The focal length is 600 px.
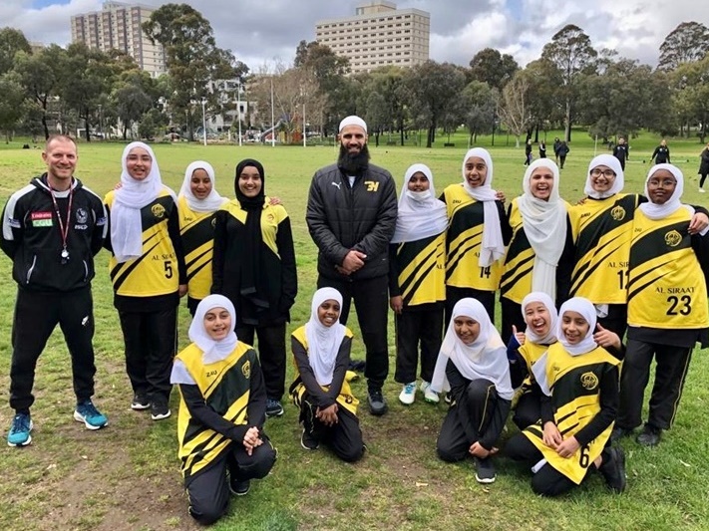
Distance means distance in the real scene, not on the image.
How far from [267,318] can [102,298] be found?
4357 mm

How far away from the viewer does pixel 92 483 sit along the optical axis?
3775 millimetres

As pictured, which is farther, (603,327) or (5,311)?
(5,311)

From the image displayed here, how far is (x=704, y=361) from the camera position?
5.82m

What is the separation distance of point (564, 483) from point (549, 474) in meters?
0.10

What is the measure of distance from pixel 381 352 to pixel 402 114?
65.6 m

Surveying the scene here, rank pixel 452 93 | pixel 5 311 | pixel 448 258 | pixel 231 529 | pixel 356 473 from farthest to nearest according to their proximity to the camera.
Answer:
1. pixel 452 93
2. pixel 5 311
3. pixel 448 258
4. pixel 356 473
5. pixel 231 529

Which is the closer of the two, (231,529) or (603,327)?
(231,529)

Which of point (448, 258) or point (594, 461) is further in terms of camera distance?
point (448, 258)

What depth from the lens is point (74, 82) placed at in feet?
218

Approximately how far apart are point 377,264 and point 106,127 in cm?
8312

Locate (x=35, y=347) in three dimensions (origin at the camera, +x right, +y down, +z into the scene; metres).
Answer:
(-2.20, 0.56, 4.20)

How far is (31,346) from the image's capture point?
4.18 m

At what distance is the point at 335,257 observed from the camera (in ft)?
14.7

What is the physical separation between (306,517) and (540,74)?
69.4 m

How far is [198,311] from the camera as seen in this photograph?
147 inches

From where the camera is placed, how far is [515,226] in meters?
4.71

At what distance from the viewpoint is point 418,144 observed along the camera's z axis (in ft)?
218

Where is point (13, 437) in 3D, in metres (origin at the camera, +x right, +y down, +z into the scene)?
(-2.35, 1.19, 4.20)

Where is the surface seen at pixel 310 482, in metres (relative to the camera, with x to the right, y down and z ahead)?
(-0.28, 1.37, 3.80)

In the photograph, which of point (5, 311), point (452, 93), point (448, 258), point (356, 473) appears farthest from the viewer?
point (452, 93)

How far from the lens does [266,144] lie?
69.5 metres

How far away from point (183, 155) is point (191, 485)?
37.3 metres
